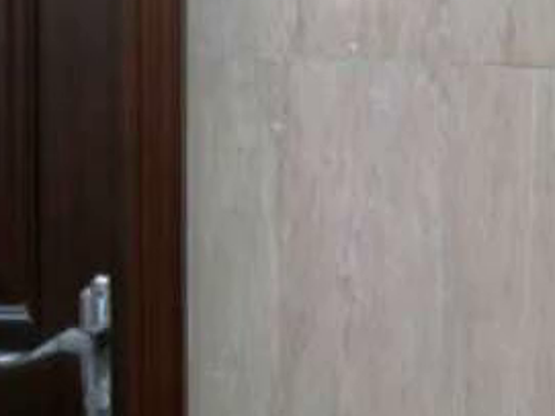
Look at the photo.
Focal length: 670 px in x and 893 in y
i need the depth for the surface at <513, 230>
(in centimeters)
61.0cm
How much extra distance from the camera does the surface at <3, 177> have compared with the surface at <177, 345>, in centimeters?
14.1cm
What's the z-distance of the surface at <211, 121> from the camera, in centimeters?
64.8cm
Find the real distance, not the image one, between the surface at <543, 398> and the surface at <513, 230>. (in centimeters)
12.9cm
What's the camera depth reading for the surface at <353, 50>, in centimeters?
62.9cm
